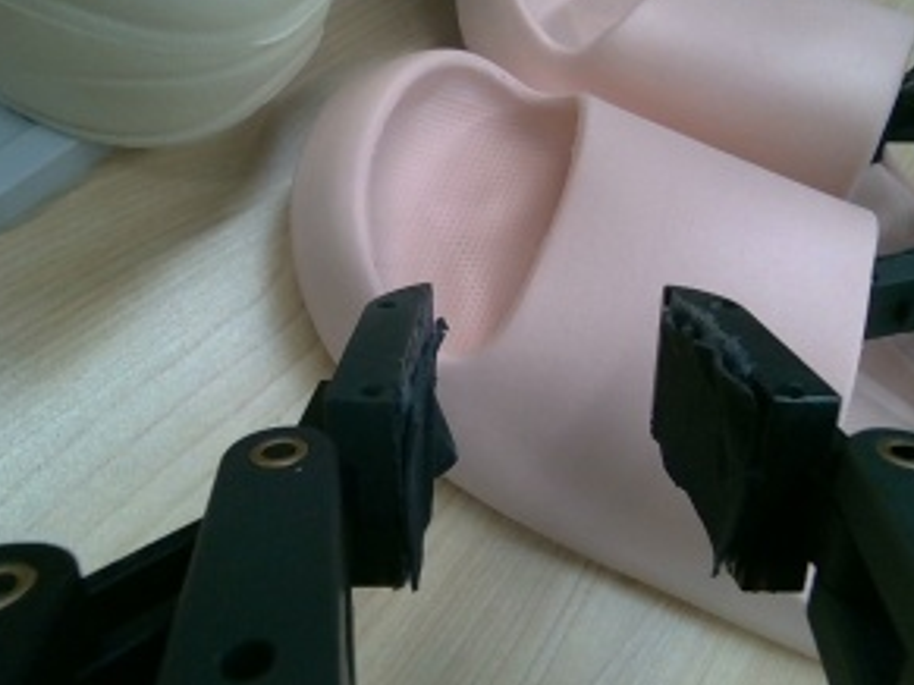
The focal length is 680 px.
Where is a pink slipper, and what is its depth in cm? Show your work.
Position in the image: (491, 190)
Opposite edges: (509, 515), (667, 132)
Size in the image = √((667 - 509)² + (515 - 132)²) = 414 px
Physical size ≈ 10.4 cm
Depth = focal length × physical size / size in the image = 680 × 10.4 / 414 = 17.1 cm
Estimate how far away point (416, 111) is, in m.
0.176
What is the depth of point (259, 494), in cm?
6.7
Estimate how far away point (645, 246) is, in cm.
15.0
